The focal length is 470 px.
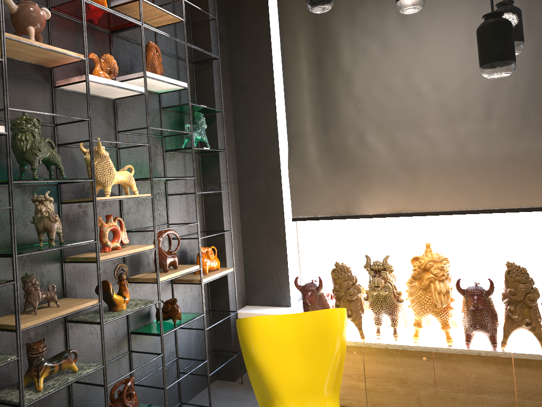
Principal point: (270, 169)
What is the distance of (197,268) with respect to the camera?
3.43m

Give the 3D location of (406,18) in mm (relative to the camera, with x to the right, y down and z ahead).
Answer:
(1061, -1181, 3660)

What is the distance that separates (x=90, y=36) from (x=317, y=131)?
191cm

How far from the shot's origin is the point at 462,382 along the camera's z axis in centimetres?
292

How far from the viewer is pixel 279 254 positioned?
4096 millimetres

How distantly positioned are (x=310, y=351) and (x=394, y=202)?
4.93 ft

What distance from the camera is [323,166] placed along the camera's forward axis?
3.94 metres

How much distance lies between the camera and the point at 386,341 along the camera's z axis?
3117mm

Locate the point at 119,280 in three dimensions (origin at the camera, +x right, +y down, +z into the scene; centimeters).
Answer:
(-93, 68, 286)

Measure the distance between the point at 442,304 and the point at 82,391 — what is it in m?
2.21

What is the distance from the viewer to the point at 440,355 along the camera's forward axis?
2972mm

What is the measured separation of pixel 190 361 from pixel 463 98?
292 cm

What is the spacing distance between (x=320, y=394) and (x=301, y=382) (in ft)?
0.38

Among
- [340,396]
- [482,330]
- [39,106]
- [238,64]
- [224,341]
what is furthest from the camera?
[238,64]

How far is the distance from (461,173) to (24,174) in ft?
9.54

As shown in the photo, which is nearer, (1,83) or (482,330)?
(1,83)

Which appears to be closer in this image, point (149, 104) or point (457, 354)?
point (457, 354)

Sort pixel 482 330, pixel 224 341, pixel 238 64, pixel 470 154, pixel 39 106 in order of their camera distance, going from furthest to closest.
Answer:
pixel 238 64 → pixel 224 341 → pixel 470 154 → pixel 482 330 → pixel 39 106

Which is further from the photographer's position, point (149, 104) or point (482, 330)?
point (149, 104)

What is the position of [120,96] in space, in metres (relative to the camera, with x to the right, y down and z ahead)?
(-1.00, -0.48, 3.11)

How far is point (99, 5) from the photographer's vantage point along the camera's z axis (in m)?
2.73

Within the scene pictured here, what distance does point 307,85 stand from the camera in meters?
4.00

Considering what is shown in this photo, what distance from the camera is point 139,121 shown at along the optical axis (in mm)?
3381
